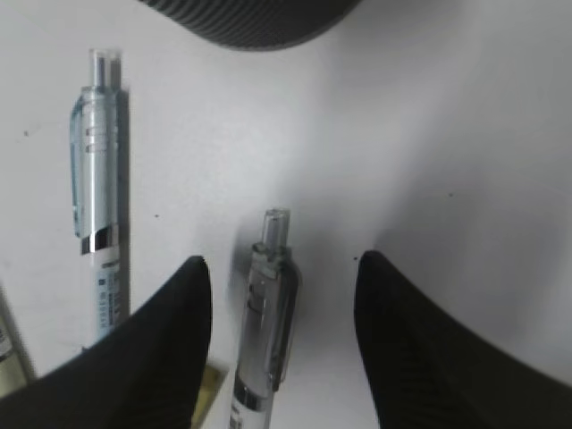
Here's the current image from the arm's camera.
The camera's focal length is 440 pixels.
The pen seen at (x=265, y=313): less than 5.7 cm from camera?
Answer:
no
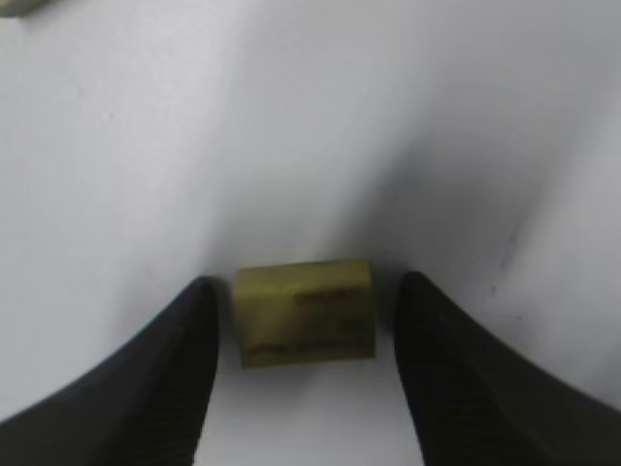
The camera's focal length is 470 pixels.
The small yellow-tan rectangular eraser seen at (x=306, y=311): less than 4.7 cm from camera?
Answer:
no
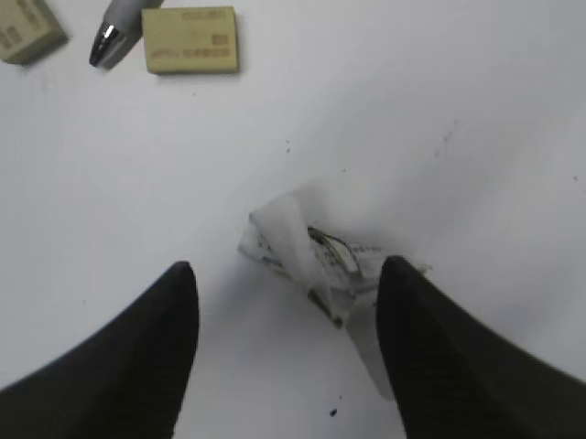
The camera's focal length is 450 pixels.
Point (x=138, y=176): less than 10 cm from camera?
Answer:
no
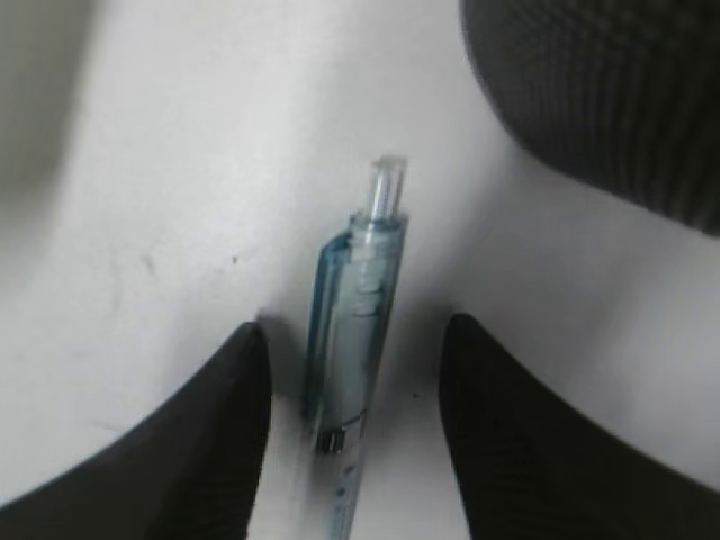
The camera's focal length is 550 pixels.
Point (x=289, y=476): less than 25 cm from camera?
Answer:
yes
